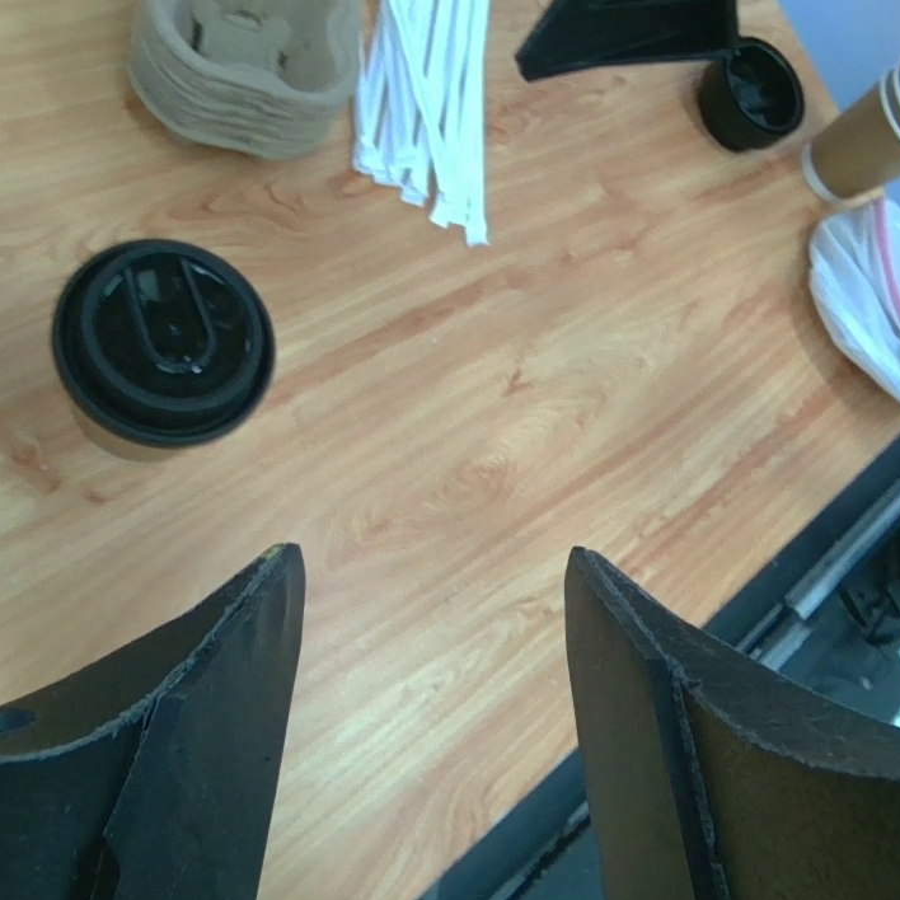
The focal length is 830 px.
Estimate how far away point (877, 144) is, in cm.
67.1
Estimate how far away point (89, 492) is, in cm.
39.7
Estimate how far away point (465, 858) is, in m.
0.44
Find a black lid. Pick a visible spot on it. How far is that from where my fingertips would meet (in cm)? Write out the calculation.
Where the fingertips would meet: at (433, 571), depth ≈ 14.9 cm
Black lid: at (163, 332), depth ≈ 32.8 cm
Forward = object depth - fingertip depth = 32.8 - 14.9 = 17.9 cm
Right of the fingertips ≈ -10.8 cm
Down from the fingertips ≈ -7.2 cm
Straight-line distance = sqrt(forward^2 + right^2 + down^2) = sqrt(17.9^2 + (-10.8)^2 + (-7.2)^2) = 22.1 cm
